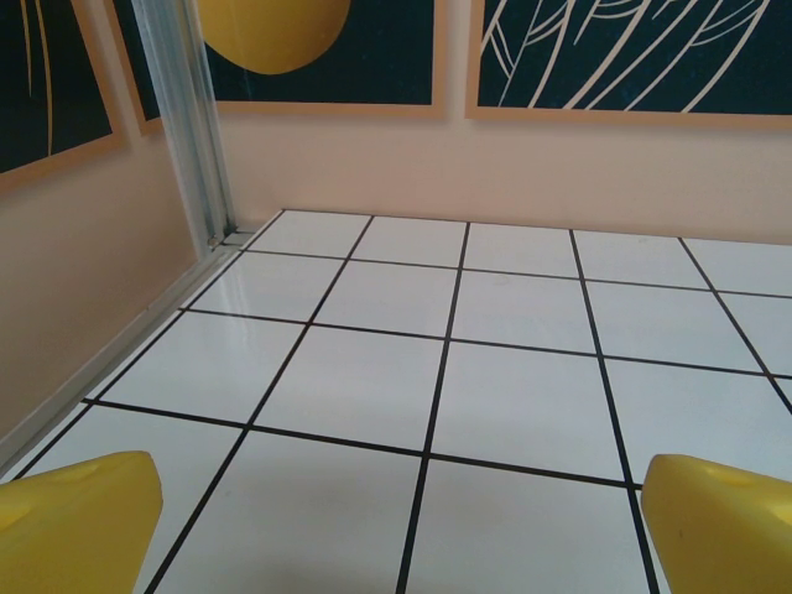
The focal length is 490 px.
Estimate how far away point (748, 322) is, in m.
0.35
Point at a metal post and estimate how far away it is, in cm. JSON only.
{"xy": [186, 118], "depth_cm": 47.5}
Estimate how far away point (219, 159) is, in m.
0.52
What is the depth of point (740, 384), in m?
0.29
